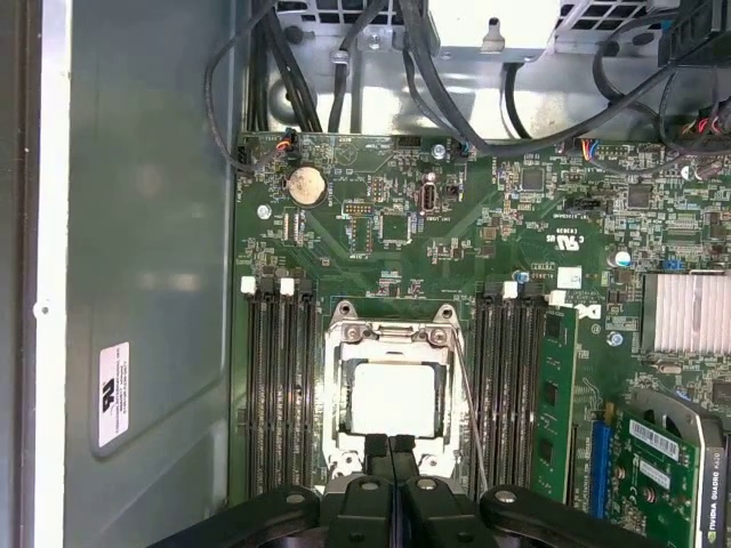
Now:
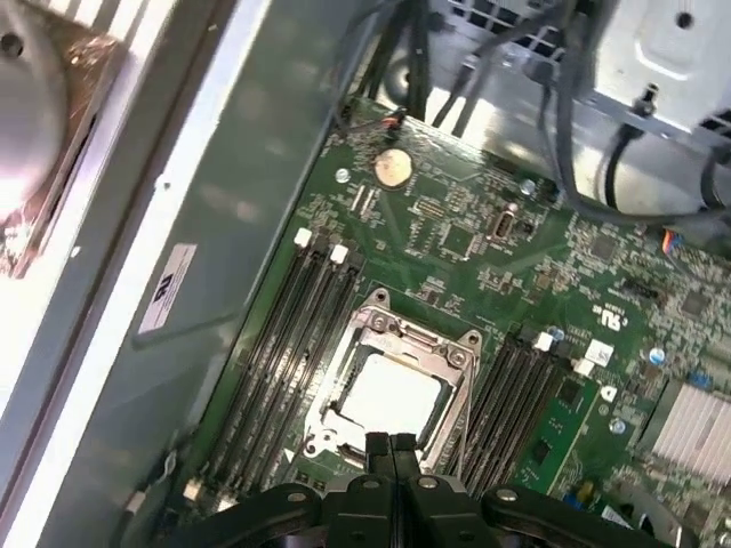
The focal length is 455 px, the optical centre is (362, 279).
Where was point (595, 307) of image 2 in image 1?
[548, 237]
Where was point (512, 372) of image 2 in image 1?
[495, 329]
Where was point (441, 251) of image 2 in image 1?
[383, 244]
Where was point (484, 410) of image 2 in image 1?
[484, 374]
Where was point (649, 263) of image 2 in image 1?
[581, 175]
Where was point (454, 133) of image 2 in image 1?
[352, 130]
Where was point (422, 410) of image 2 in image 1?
[426, 399]
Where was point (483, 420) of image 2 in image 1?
[487, 384]
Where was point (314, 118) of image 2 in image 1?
[214, 170]
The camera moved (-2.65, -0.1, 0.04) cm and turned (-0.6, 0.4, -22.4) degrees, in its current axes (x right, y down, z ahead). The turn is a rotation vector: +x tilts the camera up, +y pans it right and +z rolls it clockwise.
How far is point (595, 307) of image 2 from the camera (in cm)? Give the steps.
In image 1: (548, 237)
Lens distortion: small
Without the rotation = (548, 237) rotated by (0.6, -0.4, 22.4) degrees = (547, 306)
Shift in x = 547 - 595 = -48 px
Pixels from centre = 547 - 362 = 185 px
Depth = (focal length * move right - pixels from centre * move ahead) / shift = (455 * (-2.65) - 185 * 0.04) / (-48) = (-1205.75 - 7.4) / (-48) = -1213.15 / (-48) = 25.3 cm
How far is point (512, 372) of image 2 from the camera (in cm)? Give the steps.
In image 1: (495, 329)
Lens distortion: small
Without the rotation = (495, 329) rotated by (0.6, -0.4, 22.4) degrees = (463, 370)
Shift in x = 463 - 512 = -49 px
Pixels from centre = 463 - 362 = 101 px
Depth = (focal length * move right - pixels from centre * move ahead) / shift = (455 * (-2.65) - 101 * 0.04) / (-49) = (-1205.75 - 4.04) / (-49) = -1209.79 / (-49) = 24.7 cm
